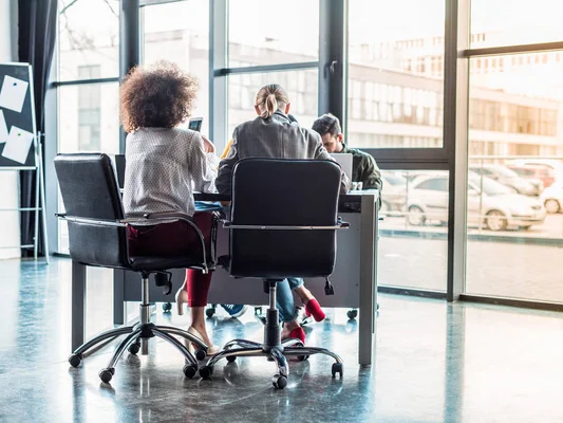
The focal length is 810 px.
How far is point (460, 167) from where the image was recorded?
18.0 feet

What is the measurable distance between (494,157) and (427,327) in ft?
4.88

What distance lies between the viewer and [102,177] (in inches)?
127

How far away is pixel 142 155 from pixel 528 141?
290cm

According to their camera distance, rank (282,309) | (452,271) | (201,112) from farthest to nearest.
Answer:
(201,112) > (452,271) > (282,309)

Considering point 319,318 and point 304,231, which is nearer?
point 304,231

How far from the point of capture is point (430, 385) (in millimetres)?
3305

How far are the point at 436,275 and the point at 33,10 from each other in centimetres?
436

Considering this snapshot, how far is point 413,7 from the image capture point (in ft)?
18.5

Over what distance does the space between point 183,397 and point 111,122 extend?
473 cm

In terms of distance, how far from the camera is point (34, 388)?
10.5 ft

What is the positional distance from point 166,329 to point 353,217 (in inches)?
45.9

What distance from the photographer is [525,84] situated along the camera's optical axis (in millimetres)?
5333

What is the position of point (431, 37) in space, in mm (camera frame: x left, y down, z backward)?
(-1032, -1195, -5578)

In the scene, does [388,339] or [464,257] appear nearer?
[388,339]

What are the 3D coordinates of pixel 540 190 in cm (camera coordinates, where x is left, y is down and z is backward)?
(-169, -13, -529)

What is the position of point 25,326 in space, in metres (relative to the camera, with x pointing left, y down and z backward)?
(1.40, 0.63, -4.44)

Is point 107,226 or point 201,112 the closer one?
point 107,226

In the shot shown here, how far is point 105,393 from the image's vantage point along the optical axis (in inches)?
124

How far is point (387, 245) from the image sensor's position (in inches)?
233

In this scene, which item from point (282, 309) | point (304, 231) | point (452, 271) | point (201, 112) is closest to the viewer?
point (304, 231)

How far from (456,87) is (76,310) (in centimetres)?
295

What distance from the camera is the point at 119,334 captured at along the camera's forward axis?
363 centimetres
